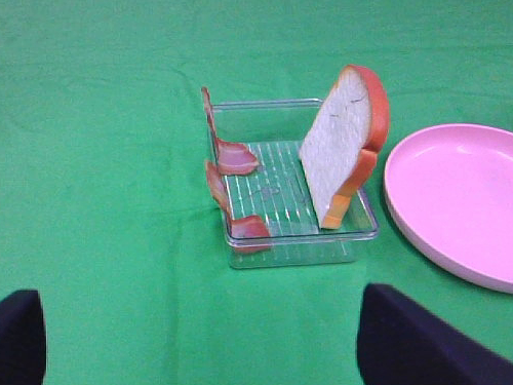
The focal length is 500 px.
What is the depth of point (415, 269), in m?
0.47
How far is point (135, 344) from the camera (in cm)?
41.1
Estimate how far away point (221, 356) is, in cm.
40.5
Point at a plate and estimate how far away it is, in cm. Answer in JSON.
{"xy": [456, 178], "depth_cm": 54.2}
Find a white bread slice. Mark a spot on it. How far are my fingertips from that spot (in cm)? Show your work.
Where the fingertips would meet: pixel (199, 322), depth ≈ 12.1 cm
White bread slice: pixel (344, 140), depth ≈ 45.9 cm
Forward = object depth - fingertip depth = 45.9 - 12.1 = 33.8 cm
Right of the fingertips ≈ 13.1 cm
Down from the fingertips ≈ -7.6 cm
Total distance = √(forward² + right² + down²) = √(33.8² + 13.1² + (-7.6)²) = 37.0 cm
